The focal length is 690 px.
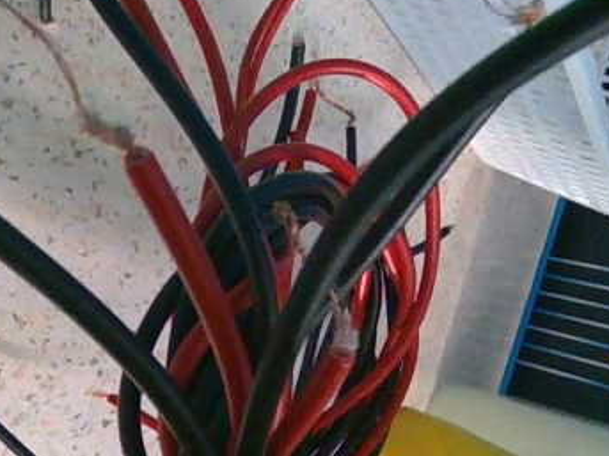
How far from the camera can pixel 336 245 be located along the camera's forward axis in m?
0.072

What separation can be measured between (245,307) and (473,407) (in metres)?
0.439

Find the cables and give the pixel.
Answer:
(253, 272)

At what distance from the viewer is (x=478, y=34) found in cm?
29.4

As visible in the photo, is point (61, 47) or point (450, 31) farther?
point (450, 31)

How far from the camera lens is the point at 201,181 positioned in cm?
25.9

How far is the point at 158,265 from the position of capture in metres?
0.248

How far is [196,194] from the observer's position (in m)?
0.258

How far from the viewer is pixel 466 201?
49.3 cm

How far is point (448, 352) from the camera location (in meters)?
0.521

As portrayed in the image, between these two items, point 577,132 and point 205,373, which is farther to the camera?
point 577,132

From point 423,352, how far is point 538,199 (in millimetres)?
226

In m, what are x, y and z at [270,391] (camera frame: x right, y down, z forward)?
(-0.004, 0.018, 0.077)

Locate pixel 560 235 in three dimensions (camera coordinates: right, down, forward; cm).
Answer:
(25.7, 0.9, 74.5)

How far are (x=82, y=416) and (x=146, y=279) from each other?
0.053 m

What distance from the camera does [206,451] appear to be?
0.257 ft

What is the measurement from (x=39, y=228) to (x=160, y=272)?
0.058 meters
